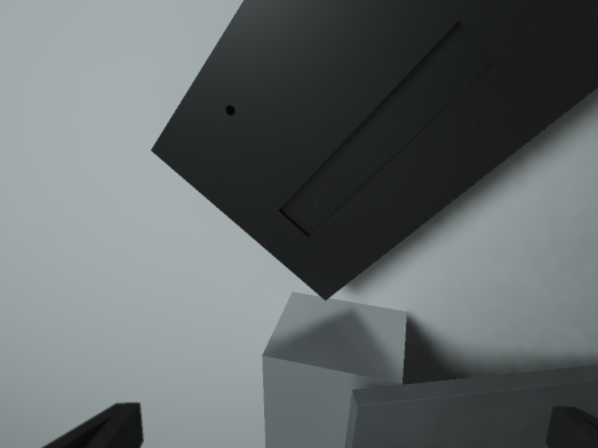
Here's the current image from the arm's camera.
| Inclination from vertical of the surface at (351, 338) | 0 degrees |
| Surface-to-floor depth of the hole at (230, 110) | 0.006 m |
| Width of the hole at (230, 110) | 0.005 m |
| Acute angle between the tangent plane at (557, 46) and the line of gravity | 90 degrees |
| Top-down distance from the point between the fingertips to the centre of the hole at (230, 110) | 0.087 m |
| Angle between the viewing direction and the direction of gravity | 31 degrees |
